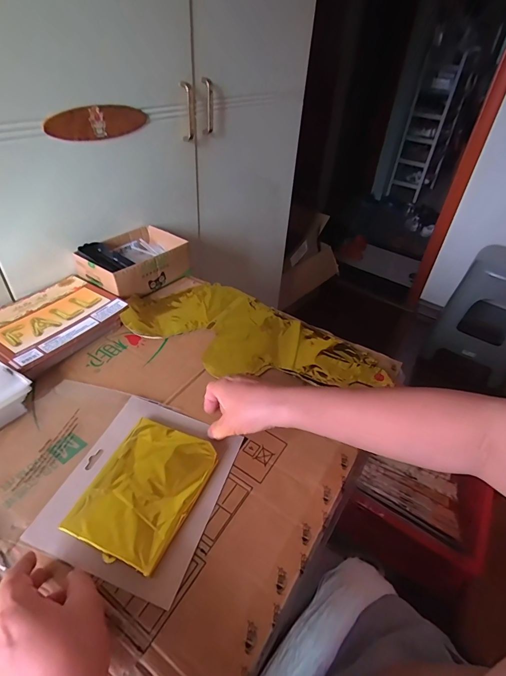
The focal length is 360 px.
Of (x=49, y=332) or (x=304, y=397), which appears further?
(x=49, y=332)

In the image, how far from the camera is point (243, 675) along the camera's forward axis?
0.293 metres

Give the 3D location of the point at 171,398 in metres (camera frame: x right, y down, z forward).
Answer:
(-0.113, 0.084, 0.497)

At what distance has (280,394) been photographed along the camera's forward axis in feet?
1.255

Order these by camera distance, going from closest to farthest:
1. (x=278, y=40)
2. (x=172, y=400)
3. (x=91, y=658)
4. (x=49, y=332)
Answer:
(x=91, y=658)
(x=172, y=400)
(x=49, y=332)
(x=278, y=40)

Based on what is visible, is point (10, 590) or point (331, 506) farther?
point (331, 506)

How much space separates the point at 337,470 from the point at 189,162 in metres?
0.733

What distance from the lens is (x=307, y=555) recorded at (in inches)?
14.41

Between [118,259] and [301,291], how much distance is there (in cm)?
142.7

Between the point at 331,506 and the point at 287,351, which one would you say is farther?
the point at 287,351

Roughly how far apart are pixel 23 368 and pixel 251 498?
0.356 metres

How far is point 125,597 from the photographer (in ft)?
1.067

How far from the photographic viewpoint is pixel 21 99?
804 mm

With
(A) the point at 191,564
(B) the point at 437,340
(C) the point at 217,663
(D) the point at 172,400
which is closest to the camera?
(C) the point at 217,663

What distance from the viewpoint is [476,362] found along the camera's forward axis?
6.003 ft

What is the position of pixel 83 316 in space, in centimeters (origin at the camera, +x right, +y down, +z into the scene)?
(-27.9, -3.5, 58.8)

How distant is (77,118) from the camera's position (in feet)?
1.899

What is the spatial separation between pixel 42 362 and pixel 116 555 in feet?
0.972

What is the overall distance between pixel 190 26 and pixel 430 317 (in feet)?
7.336

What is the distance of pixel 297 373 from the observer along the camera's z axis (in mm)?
552

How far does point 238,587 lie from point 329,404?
19.4cm

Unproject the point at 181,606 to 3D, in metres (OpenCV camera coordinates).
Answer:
(-0.065, 0.243, 0.324)

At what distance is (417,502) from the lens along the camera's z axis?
0.739 metres
